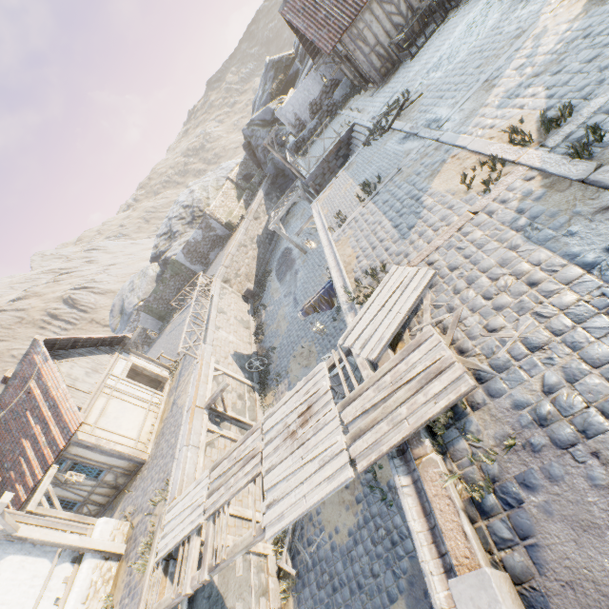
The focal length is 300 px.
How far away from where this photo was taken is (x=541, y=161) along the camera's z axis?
16.2ft

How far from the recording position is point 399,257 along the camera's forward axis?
262 inches

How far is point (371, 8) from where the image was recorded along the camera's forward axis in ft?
46.7

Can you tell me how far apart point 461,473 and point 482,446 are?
0.40m

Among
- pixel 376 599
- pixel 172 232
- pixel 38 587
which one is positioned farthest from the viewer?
pixel 172 232

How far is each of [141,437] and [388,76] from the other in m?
20.9

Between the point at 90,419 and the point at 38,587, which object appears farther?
the point at 90,419

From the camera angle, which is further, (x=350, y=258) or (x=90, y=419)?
(x=90, y=419)

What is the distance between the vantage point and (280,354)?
52.1 ft

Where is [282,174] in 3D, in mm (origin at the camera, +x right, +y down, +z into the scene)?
(-2272, -13197, 30938)

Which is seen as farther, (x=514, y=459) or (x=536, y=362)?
(x=536, y=362)

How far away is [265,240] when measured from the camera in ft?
92.3

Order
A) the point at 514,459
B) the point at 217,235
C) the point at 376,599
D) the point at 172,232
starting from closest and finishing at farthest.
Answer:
the point at 514,459 < the point at 376,599 < the point at 217,235 < the point at 172,232

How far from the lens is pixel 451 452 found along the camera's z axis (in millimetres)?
3699

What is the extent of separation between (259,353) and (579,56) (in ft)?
53.8

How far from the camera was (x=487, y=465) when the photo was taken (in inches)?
131

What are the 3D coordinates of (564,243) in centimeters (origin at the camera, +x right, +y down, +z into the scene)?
(342, -81, 400)

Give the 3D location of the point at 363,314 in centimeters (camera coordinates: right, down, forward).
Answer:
(120, 20, 622)

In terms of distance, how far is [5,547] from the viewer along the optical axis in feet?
27.1

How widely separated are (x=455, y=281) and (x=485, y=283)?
20.9 inches

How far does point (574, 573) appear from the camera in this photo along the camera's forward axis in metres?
2.48

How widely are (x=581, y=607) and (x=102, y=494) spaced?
16.2 m

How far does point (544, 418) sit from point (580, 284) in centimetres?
165
